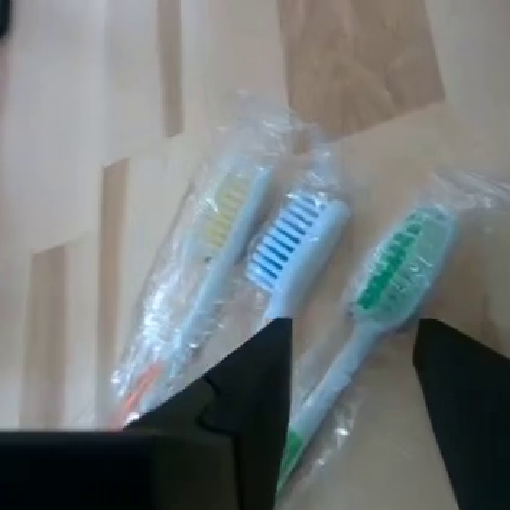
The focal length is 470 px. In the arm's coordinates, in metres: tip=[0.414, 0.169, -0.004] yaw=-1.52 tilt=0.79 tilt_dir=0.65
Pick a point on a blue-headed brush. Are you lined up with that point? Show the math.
Blue-headed brush: at (292, 244)
Going straight down, the gripper lands at: (367, 339)
Gap right in the image ≈ -0.020 m
Gap up in the image ≈ 0.025 m
Image right, in the arm's axes = (cos(yaw), sin(yaw)) = (cos(-1.52), sin(-1.52)) = (0.051, -0.999)
Image up, in the arm's axes = (-sin(yaw), cos(yaw)) = (0.999, 0.051)
Move = gap right · image right + gap up · image up = -0.020 · (0.051, -0.999) + 0.025 · (0.999, 0.051) = (0.024, 0.021) m
New position = tip + move = (0.414, 0.169) + (0.024, 0.021) = (0.438, 0.190) m
Length of the move = √(0.024² + 0.021²) = 0.032 m
Lined up (within 0.02 m)? 0.032 ≥ 0.02, so no
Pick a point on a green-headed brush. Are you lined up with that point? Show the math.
Green-headed brush: at (399, 263)
Going straight down, the gripper lands at: (367, 339)
Gap right in the image ≈ 0.011 m
Gap up in the image ≈ 0.016 m
Image right, in the arm's axes = (cos(yaw), sin(yaw)) = (cos(-1.52), sin(-1.52)) = (0.051, -0.999)
Image up, in the arm's axes = (-sin(yaw), cos(yaw)) = (0.999, 0.051)
Move = gap right · image right + gap up · image up = 0.011 · (0.051, -0.999) + 0.016 · (0.999, 0.051) = (0.017, -0.010) m
New position = tip + move = (0.414, 0.169) + (0.017, -0.010) = (0.431, 0.159) m
Length of the move = √(0.017² + (-0.010)²) = 0.01972 m
Lined up (within 0.02 m)? 0.01972 < 0.02, so yes
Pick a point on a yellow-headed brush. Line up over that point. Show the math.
Yellow-headed brush: at (220, 233)
Going straight down, the gripper lands at: (367, 339)
Gap right in the image ≈ -0.049 m
Gap up in the image ≈ 0.035 m
Image right, in the arm's axes = (cos(yaw), sin(yaw)) = (cos(-1.52), sin(-1.52)) = (0.051, -0.999)
Image up, in the arm's axes = (-sin(yaw), cos(yaw)) = (0.999, 0.051)
Move = gap right · image right + gap up · image up = -0.049 · (0.051, -0.999) + 0.035 · (0.999, 0.051) = (0.032, 0.051) m
New position = tip + move = (0.414, 0.169) + (0.032, 0.051) = (0.446, 0.220) m
Length of the move = √(0.032² + 0.051²) = 0.060 m
Lined up to begin with (within 0.02 m)? 0.060 ≥ 0.02, so no
